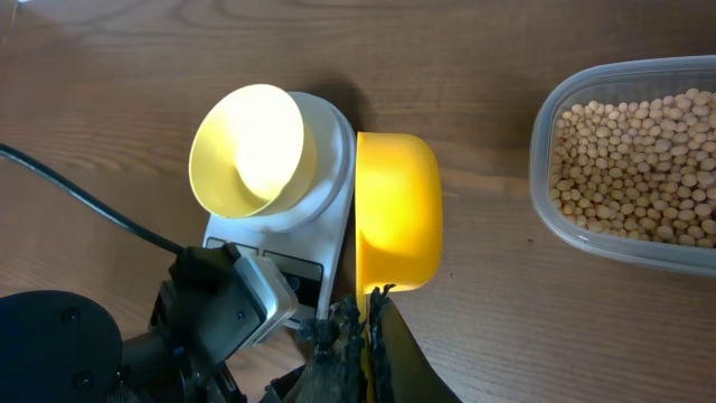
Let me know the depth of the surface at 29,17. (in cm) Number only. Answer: 73.7
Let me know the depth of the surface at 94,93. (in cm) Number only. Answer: 57.3
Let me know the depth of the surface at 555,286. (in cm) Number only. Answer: 26.6
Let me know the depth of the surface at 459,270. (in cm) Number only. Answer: 29.5
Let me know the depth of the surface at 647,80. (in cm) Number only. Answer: 21.9
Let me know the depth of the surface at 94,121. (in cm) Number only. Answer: 55.1
